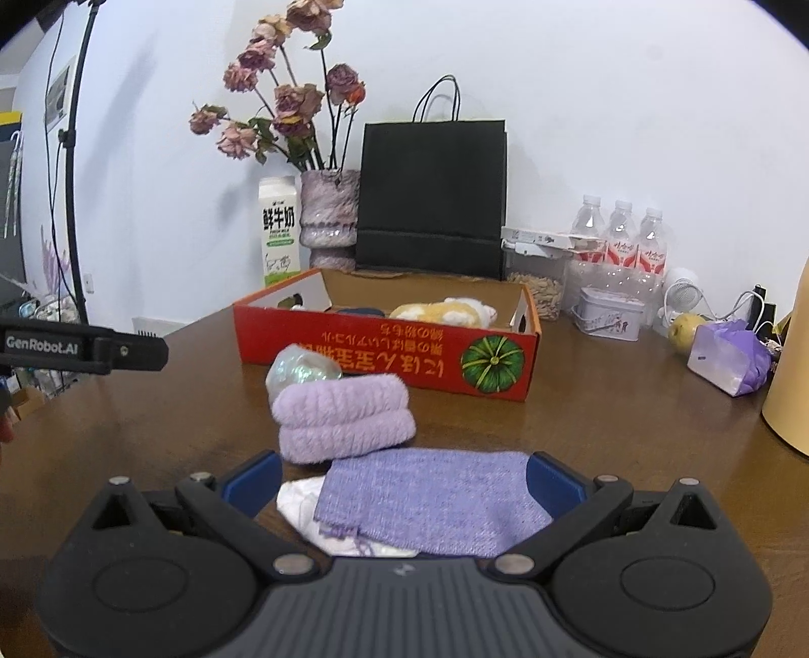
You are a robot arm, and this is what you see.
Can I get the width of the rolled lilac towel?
0.056m

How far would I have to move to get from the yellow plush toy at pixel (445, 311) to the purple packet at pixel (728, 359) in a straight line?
0.393m

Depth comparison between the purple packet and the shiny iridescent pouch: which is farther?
The purple packet

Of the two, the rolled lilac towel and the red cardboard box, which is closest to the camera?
The rolled lilac towel

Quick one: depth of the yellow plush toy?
0.378m

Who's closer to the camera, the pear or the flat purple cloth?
The flat purple cloth

